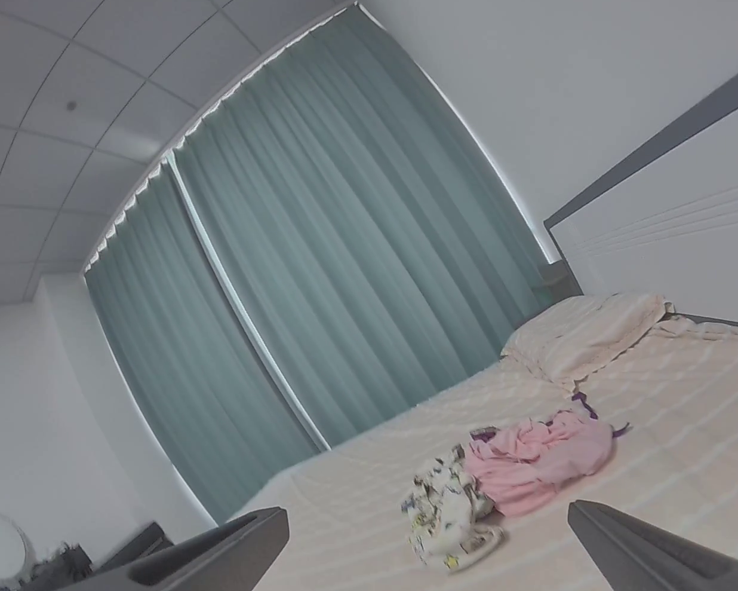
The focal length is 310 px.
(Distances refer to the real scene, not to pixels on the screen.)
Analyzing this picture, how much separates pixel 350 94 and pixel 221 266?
1393 millimetres

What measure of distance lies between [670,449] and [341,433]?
1869 millimetres

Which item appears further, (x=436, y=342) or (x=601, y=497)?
(x=436, y=342)

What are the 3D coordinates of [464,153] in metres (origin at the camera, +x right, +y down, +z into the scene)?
(0.522, -0.839, 1.701)

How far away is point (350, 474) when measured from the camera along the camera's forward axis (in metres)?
1.04

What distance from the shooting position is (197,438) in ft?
7.30

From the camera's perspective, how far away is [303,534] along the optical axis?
76.2 centimetres

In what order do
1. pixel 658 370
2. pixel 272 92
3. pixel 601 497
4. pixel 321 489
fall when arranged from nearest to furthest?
1. pixel 601 497
2. pixel 658 370
3. pixel 321 489
4. pixel 272 92

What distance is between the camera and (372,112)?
6.004 feet

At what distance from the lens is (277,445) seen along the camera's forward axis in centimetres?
203.1

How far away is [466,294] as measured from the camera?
170.3cm

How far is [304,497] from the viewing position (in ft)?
3.51

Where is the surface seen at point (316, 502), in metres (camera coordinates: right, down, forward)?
(-0.214, 0.725, 0.954)

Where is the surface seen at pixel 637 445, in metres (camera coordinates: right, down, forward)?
(0.445, 0.234, 0.354)

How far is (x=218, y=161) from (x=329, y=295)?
131.5 centimetres

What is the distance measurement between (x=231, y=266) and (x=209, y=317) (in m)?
0.40

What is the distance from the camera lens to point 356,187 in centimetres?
185.5

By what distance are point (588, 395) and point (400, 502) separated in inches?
21.23

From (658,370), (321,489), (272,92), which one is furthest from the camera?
(272,92)

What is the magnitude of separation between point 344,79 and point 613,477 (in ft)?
7.72

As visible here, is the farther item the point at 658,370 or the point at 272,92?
the point at 272,92

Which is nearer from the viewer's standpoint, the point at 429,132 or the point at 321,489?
the point at 321,489

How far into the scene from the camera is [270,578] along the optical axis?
594 mm
